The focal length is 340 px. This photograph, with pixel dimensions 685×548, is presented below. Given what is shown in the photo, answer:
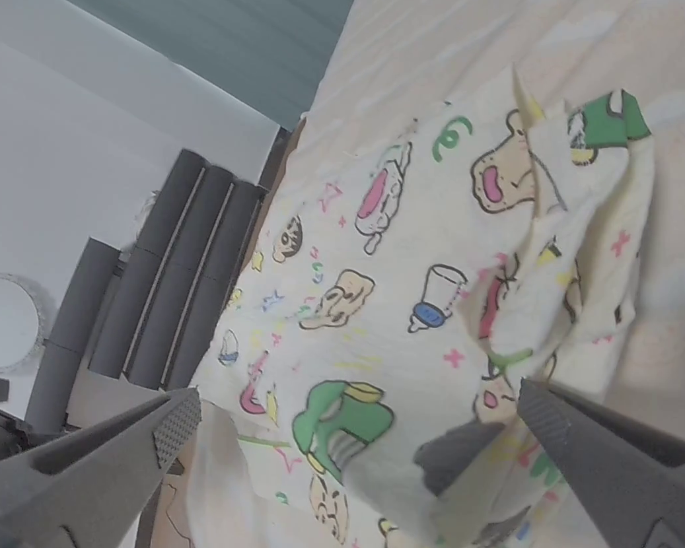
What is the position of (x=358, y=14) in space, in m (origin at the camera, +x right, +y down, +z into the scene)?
(0.028, -0.485, 0.532)

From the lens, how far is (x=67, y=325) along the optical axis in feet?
4.186

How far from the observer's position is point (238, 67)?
1.650m

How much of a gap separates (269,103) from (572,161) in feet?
7.001

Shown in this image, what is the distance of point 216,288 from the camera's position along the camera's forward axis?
5.538 ft

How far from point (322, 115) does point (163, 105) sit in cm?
166.0

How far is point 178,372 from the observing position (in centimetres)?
152.3

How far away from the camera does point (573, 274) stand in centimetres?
9.5

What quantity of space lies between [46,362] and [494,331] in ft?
5.889

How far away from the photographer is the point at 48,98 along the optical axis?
1293 millimetres

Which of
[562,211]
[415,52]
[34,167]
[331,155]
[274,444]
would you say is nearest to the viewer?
[562,211]

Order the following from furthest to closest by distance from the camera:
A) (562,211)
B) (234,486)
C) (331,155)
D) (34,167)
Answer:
(34,167) > (331,155) > (234,486) > (562,211)

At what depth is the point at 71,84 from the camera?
1331 mm

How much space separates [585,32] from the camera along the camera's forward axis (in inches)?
5.37

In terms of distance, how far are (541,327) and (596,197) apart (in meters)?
0.044

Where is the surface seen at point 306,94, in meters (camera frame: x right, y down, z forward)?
(-0.220, -1.044, 1.834)

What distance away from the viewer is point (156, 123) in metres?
1.603

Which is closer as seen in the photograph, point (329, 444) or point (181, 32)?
point (329, 444)

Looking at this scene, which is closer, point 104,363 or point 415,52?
point 415,52

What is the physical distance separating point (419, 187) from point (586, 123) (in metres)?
0.075

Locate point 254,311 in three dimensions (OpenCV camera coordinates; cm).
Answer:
(-6.9, 3.1, 26.9)

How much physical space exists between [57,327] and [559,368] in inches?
69.11
